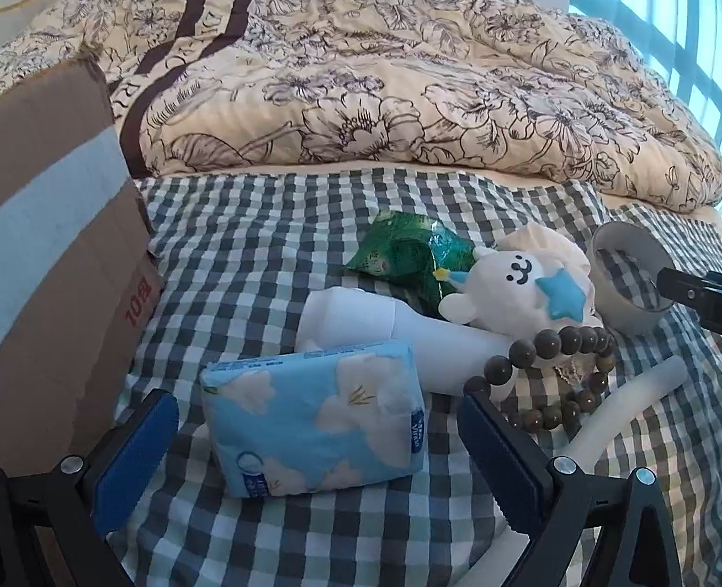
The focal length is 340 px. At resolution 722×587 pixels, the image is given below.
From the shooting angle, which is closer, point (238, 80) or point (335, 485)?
point (335, 485)

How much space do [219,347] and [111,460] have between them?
0.100m

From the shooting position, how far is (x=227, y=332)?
0.163 metres

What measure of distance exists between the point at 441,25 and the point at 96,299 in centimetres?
62.8

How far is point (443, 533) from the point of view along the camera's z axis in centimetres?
10.4

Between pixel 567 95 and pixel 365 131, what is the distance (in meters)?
0.288

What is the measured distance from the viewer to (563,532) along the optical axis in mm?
45

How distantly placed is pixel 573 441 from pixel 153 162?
0.415 m

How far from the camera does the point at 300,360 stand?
0.108m

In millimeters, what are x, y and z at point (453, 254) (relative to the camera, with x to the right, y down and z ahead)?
(50, -21, 178)

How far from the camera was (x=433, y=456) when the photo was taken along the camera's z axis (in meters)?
0.129

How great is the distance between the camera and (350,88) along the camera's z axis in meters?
0.277

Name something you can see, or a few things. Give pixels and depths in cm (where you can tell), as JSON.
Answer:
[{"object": "white bottle", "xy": [386, 332]}, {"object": "bead bracelet", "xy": [551, 376]}, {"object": "white tube", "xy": [623, 410]}, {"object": "plush toy", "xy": [507, 283], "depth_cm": 14.2}, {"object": "green packet", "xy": [402, 252], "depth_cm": 18.2}, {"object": "blue tissue pack", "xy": [314, 418], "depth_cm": 10.3}]

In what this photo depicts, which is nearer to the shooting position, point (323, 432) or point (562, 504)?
point (562, 504)

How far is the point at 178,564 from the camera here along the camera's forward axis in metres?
0.079

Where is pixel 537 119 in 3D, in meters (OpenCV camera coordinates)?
(0.182, -0.170, 0.274)

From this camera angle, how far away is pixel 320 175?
0.909 feet

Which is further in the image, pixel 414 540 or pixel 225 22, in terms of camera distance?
pixel 225 22
